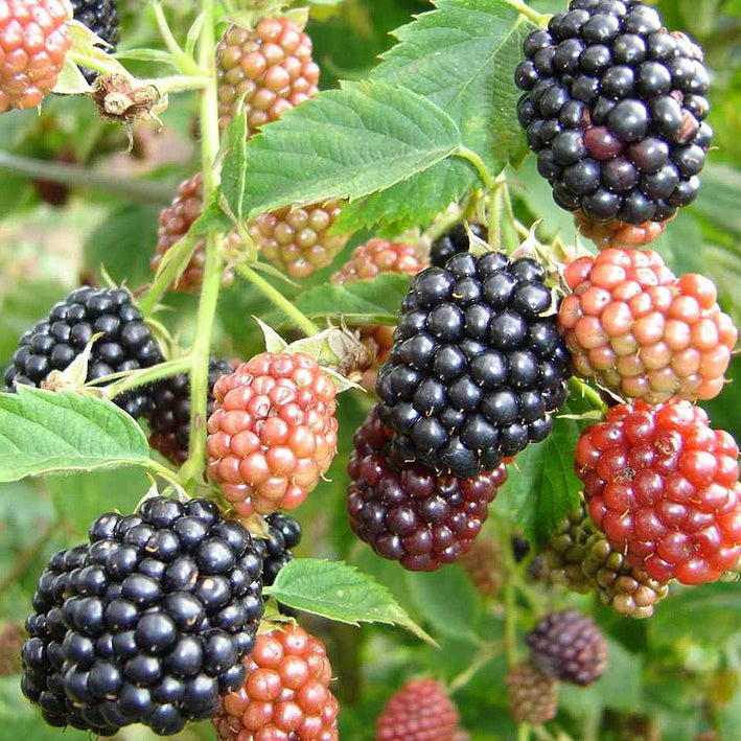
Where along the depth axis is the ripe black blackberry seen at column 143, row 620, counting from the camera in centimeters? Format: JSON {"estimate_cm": 15.5}
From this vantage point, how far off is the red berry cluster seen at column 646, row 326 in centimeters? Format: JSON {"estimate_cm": 16.5}
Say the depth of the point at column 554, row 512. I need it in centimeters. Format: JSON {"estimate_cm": 19.3}
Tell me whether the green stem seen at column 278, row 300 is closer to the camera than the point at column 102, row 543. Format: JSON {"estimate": false}
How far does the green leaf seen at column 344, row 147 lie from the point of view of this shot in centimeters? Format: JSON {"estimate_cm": 18.2}
